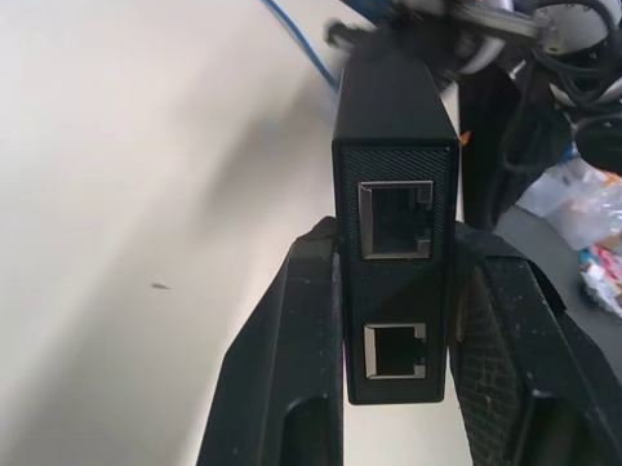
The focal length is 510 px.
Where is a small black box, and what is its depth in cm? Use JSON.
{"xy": [395, 147], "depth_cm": 7.9}
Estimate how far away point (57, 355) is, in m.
0.174
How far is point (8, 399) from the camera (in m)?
0.157
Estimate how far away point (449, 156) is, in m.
0.081
